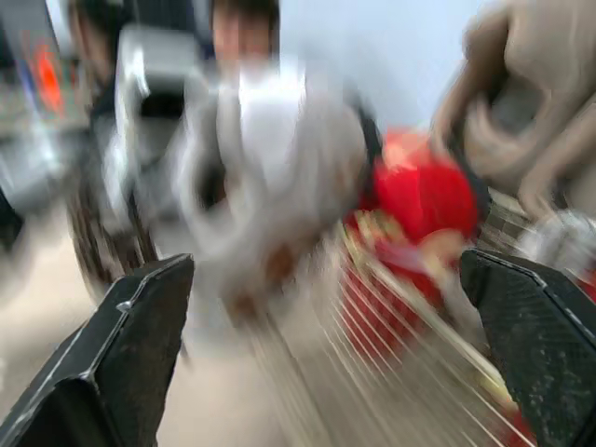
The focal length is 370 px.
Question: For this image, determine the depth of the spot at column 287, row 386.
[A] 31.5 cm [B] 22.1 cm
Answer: A

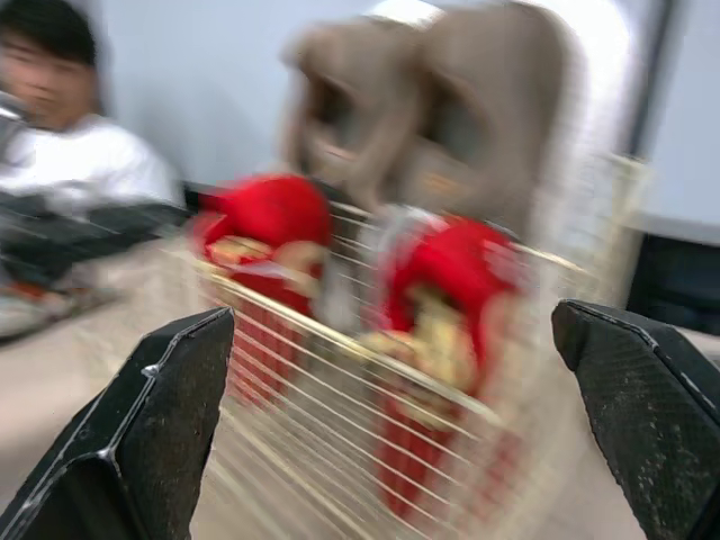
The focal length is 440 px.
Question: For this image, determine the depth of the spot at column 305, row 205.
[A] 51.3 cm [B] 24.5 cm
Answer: B

